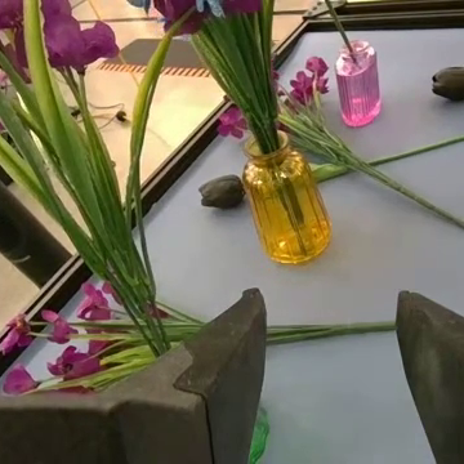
Viewed in portrait after a clockwise quarter-turn, does the magenta sprig lie toward the bottom or top?

top

Suppose the gripper grabbed at its current spot and missed the magenta sprig; from the camera's view, was the magenta sprig to the left or right of the miss?

left

